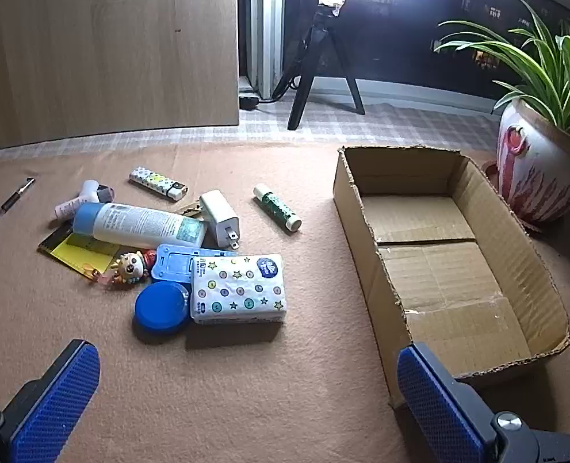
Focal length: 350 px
How far does the camera sit from the point at (313, 34) in m?
=> roughly 0.459 m
Do you think the point at (460, 414) or the point at (7, 332) is closer to the camera?
=> the point at (460, 414)
Estimate the camera's range to the point at (47, 318). In m, please.
=> roughly 0.271 m
At what distance from the camera does the point at (223, 113) appear in m?
=> roughly 0.512 m
The point at (417, 307) is less than 0.1 m from camera, true? (Y/N)
=> N
Give me the range from the camera to the point at (348, 401). In m, please.
=> roughly 0.247 m
